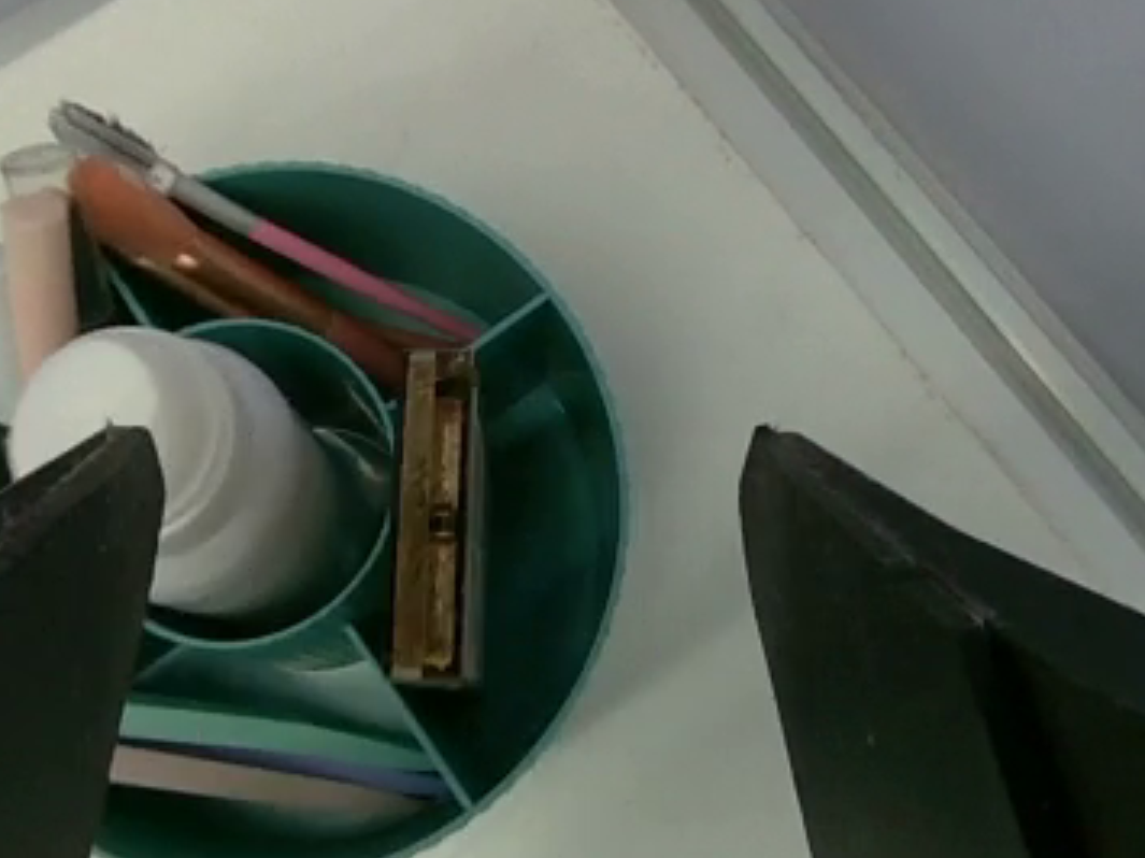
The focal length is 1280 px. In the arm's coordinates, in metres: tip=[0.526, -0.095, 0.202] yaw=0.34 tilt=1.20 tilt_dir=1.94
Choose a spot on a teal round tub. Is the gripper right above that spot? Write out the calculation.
Teal round tub: at (559, 443)
Where the gripper would land: (471, 524)
Offset right in the picture ≈ 0.015 m
Offset up in the picture ≈ 0.032 m
Picture right, in the arm's axes = (cos(yaw), sin(yaw)) = (cos(0.34), sin(0.34)) = (0.943, 0.333)
Picture up, in the arm's axes = (-sin(yaw), cos(yaw)) = (-0.333, 0.943)
Move = offset right × picture right + offset up × picture up = 0.015 × (0.943, 0.333) + 0.032 × (-0.333, 0.943) = (0.003, 0.035) m
Target = tip + move = (0.526, -0.095) + (0.003, 0.035) = (0.529, -0.060) m
Length of the move = √(0.003² + 0.035²) = 0.035 m
Lined up (within 0.02 m)? 0.035 ≥ 0.02, so no
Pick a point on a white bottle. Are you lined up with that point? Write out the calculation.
White bottle: at (188, 462)
Where the gripper would land: (471, 524)
Offset right in the picture ≈ -0.038 m
Offset up in the picture ≈ 0.005 m
Picture right, in the arm's axes = (cos(yaw), sin(yaw)) = (cos(0.34), sin(0.34)) = (0.943, 0.333)
Picture up, in the arm's axes = (-sin(yaw), cos(yaw)) = (-0.333, 0.943)
Move = offset right × picture right + offset up × picture up = -0.038 × (0.943, 0.333) + 0.005 × (-0.333, 0.943) = (-0.037, -0.008) m
Target = tip + move = (0.526, -0.095) + (-0.037, -0.008) = (0.489, -0.103) m
Length of the move = √((-0.037)² + (-0.008)²) = 0.038 m
Lined up (within 0.02 m)? 0.038 ≥ 0.02, so no
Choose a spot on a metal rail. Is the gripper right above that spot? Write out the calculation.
Metal rail: at (846, 185)
Where the gripper would land: (471, 524)
Offset right in the picture ≈ 0.104 m
Offset up in the picture ≈ 0.127 m
Picture right, in the arm's axes = (cos(yaw), sin(yaw)) = (cos(0.34), sin(0.34)) = (0.943, 0.333)
Picture up, in the arm's axes = (-sin(yaw), cos(yaw)) = (-0.333, 0.943)
Move = offset right × picture right + offset up × picture up = 0.104 × (0.943, 0.333) + 0.127 × (-0.333, 0.943) = (0.056, 0.154) m
Target = tip + move = (0.526, -0.095) + (0.056, 0.154) = (0.582, 0.059) m
Length of the move = √(0.056² + 0.154²) = 0.164 m
Lined up (within 0.02 m)? 0.164 ≥ 0.02, so no
